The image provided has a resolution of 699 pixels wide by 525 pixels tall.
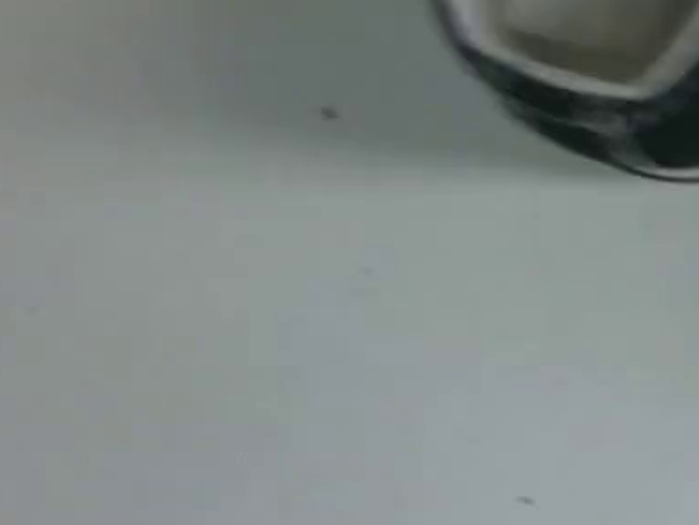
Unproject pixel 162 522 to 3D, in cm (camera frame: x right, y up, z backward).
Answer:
(-3.5, -5.0, -32.1)

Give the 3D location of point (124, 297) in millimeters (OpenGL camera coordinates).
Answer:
(-43, -7, -320)

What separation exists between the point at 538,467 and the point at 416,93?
0.07 meters

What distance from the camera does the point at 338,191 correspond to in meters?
0.30

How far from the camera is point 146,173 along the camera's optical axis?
12.45 inches

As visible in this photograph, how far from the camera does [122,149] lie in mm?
318

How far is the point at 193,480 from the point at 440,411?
0.169 feet

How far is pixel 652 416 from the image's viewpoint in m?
0.29

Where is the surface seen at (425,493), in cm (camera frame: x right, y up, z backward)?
(1.4, -4.2, -30.2)

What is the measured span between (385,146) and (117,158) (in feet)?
0.18

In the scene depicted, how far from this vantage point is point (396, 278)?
30.0 cm

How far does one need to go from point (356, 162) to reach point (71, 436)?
0.262ft

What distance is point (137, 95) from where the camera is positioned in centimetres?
31.6

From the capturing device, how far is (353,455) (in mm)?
306

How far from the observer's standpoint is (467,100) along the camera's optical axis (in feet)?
0.96

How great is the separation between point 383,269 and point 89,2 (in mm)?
77

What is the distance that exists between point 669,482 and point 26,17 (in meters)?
0.15

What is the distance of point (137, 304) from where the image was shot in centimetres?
31.9
